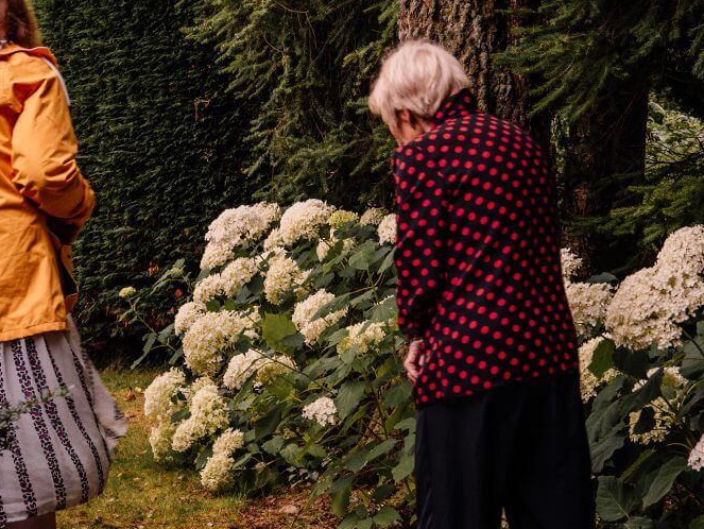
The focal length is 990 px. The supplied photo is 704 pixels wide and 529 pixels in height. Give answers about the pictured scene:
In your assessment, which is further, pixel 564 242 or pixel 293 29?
pixel 293 29

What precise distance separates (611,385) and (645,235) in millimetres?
724

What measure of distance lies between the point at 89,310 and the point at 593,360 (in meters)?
5.44

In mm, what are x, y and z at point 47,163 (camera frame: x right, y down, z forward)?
(-909, -303, 2919)

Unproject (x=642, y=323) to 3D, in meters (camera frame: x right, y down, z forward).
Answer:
(0.87, 0.18, 3.03)

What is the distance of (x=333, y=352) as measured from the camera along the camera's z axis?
4.36 m

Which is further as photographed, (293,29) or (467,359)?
(293,29)

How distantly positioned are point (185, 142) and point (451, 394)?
539 centimetres

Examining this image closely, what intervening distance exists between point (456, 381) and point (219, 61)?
495cm

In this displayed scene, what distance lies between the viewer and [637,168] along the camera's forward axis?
428 cm

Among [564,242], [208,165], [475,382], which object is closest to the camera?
[475,382]

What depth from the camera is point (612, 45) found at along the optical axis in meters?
3.53

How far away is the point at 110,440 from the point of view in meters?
3.28

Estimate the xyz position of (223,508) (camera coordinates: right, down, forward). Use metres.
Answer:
(-0.65, 1.23, 4.99)

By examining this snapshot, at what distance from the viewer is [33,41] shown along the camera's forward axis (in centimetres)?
319

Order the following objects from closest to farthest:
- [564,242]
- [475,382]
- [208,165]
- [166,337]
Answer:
[475,382]
[564,242]
[166,337]
[208,165]

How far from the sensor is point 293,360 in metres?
4.44

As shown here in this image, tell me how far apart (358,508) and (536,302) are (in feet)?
5.33

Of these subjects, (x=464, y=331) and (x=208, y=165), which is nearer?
(x=464, y=331)

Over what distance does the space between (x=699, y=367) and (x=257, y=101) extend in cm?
509

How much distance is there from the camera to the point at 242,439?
5.00 m

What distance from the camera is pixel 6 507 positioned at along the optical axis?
2.88m

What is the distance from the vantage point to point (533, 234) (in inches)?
99.4
